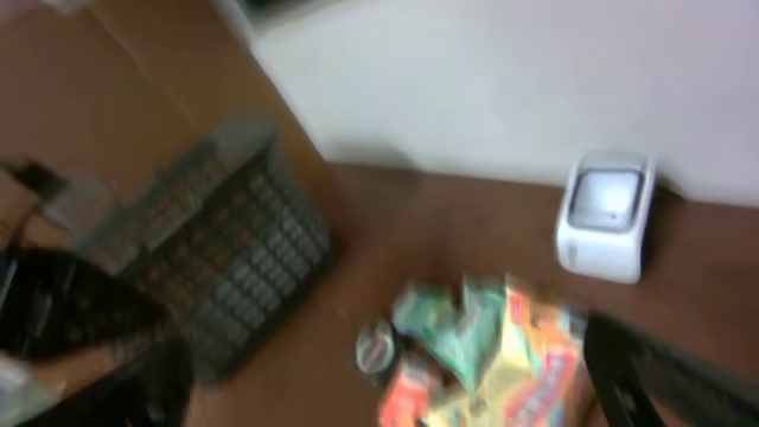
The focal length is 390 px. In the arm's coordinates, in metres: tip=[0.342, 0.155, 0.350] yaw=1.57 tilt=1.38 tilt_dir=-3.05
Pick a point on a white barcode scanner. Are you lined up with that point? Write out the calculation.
White barcode scanner: at (607, 216)
Where the gripper would land if lowered straight down: below the picture
Offset right in the picture: about 0.160 m
Offset up in the picture: about 0.300 m
Picture right, in the arm's axes = (cos(yaw), sin(yaw)) = (cos(1.57), sin(1.57)) = (0.001, 1.000)
Picture up, in the arm's axes = (-sin(yaw), cos(yaw)) = (-1.000, 0.001)
Move = offset right * picture right + offset up * picture up = 0.160 * (0.001, 1.000) + 0.300 * (-1.000, 0.001) = (-0.300, 0.160) m
Goal = tip + move = (0.342, 0.155) + (-0.300, 0.160) = (0.042, 0.315) m
Distance to move = sqrt((-0.300)^2 + 0.160^2) = 0.340 m
Lined up (within 0.02 m)? 0.340 >= 0.02, so no
